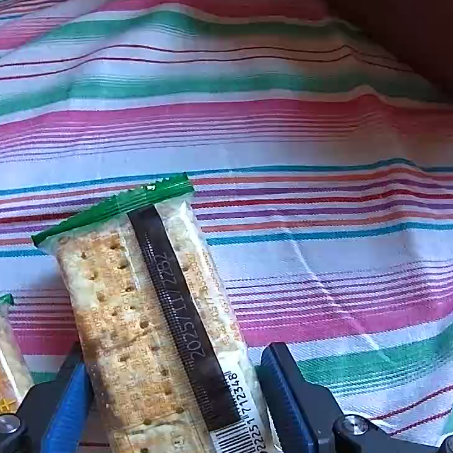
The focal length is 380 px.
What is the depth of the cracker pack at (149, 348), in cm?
11.0
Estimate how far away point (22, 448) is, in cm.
7.1
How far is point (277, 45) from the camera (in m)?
0.177
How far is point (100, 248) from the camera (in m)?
0.118
